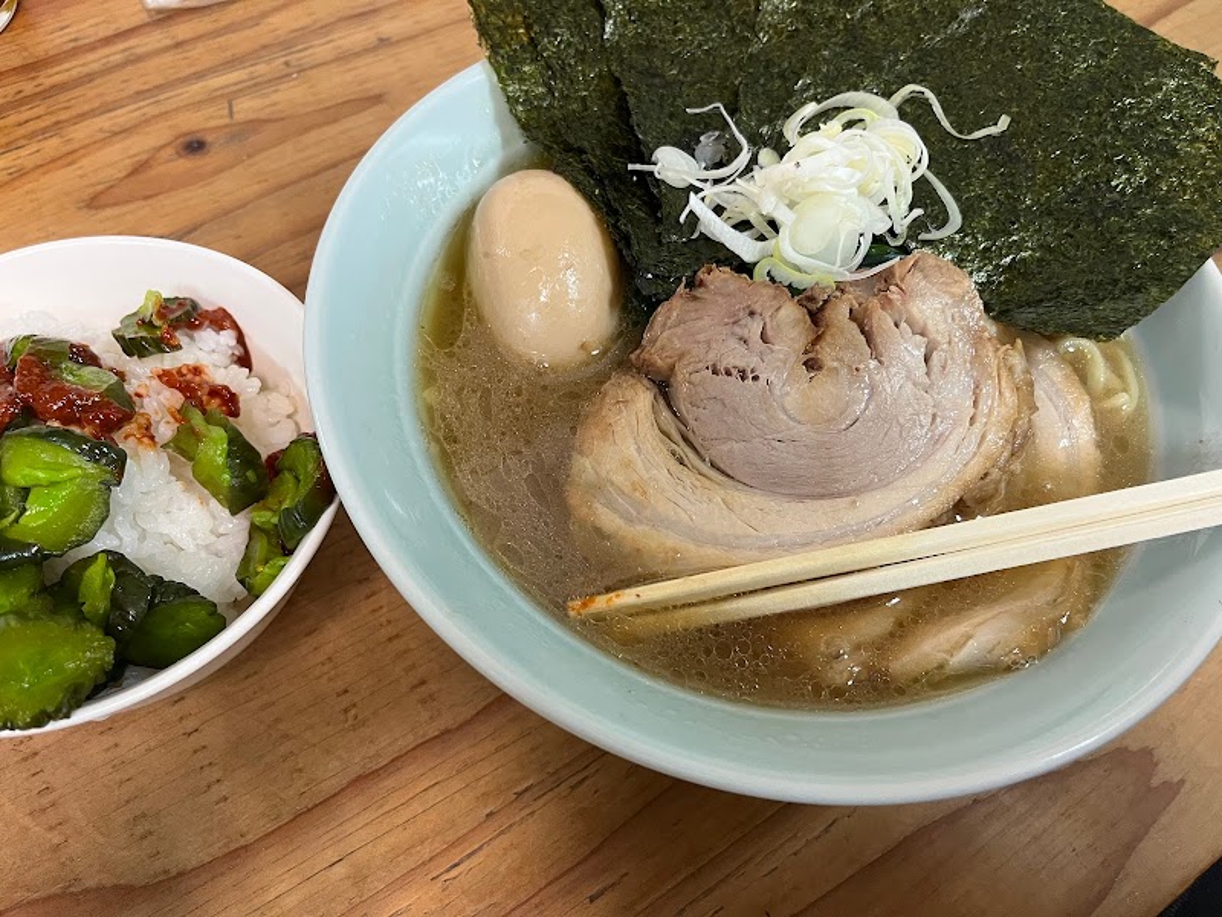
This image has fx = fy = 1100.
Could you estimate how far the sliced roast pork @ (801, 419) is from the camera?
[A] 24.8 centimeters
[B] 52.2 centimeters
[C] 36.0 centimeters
[A]
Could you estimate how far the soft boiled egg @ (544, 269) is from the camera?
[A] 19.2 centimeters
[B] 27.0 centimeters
[B]
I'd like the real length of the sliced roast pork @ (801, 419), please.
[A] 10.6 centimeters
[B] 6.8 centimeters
[A]
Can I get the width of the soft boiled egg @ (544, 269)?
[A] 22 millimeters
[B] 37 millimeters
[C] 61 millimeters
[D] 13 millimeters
[B]
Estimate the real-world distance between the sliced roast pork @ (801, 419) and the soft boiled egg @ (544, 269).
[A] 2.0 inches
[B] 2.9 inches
[B]
